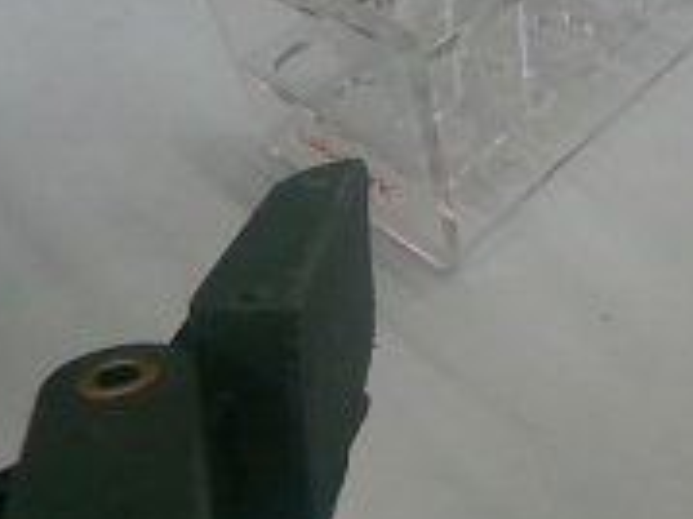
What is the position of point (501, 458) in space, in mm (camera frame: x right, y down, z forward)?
(35, 44, 186)

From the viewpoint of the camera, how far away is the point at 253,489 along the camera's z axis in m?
0.083

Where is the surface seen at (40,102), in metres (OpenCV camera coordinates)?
(-0.099, -0.052, 0.300)

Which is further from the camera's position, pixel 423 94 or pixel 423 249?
pixel 423 249

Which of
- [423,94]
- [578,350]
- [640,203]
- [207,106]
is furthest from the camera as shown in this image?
[207,106]

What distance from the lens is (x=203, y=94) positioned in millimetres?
288

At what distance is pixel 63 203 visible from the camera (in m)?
0.267

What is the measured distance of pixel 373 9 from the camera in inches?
7.25

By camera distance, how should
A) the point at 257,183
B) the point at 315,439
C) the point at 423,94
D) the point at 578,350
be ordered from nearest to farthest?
the point at 315,439 < the point at 423,94 < the point at 578,350 < the point at 257,183

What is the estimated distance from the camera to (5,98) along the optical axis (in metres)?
0.306

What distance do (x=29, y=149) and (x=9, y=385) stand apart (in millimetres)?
89

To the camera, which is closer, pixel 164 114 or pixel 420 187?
pixel 420 187

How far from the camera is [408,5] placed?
0.596ft

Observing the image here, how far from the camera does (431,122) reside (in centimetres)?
18.2

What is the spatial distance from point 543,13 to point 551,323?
0.257 feet

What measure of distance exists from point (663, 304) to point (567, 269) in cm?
2.7

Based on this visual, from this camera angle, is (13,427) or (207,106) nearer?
(13,427)

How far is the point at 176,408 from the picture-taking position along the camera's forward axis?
0.238 feet

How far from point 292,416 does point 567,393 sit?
0.126 metres

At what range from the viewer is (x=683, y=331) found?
19.4 cm

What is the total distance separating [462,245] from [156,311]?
0.082 meters

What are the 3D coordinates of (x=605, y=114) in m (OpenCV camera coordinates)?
(0.077, -0.043, 0.239)
